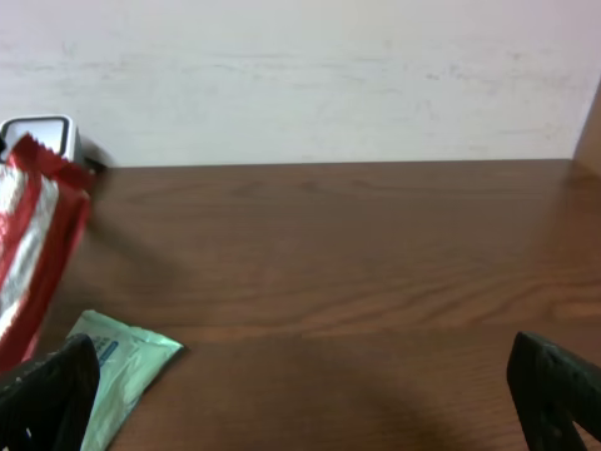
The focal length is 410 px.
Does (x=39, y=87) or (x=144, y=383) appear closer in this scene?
(x=144, y=383)

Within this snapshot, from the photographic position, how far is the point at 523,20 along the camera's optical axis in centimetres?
53.6

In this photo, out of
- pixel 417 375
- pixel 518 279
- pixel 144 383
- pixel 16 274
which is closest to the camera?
pixel 16 274

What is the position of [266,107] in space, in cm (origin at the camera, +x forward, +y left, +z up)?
(55.6, 4.7, 16.2)

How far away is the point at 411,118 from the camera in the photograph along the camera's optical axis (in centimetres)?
58.8

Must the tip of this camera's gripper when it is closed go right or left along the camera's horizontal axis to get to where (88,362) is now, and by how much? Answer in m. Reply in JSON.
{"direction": "left", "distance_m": 0.044}

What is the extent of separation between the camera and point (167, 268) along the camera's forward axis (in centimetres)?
38.5

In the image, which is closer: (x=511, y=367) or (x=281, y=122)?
(x=511, y=367)

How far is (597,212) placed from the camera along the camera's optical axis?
19.84 inches

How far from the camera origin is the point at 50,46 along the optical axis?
490mm

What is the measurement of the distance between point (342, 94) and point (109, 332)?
41.8 centimetres

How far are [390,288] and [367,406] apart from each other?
0.125 meters

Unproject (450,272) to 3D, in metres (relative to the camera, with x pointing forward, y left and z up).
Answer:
(0.393, -0.144, -0.045)

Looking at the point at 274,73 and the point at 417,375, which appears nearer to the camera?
the point at 417,375

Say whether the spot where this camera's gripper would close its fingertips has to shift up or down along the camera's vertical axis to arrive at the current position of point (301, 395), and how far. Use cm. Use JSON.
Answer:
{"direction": "down", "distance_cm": 8.0}

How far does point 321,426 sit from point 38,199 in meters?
0.204

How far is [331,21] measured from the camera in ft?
1.675

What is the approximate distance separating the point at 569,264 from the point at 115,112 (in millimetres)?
567

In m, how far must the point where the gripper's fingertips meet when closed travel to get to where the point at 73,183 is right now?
0.157

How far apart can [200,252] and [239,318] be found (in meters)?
0.105

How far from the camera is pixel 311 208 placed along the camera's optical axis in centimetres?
49.1

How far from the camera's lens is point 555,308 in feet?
1.155

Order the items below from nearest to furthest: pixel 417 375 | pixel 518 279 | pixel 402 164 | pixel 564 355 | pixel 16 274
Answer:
pixel 564 355
pixel 16 274
pixel 417 375
pixel 518 279
pixel 402 164

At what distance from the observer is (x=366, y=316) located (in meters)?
0.339

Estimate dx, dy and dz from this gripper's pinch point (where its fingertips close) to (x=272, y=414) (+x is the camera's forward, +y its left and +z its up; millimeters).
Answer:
(166, 17, -87)

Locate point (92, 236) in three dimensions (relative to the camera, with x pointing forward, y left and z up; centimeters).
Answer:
(42.8, 22.1, -1.1)

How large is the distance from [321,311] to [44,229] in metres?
0.220
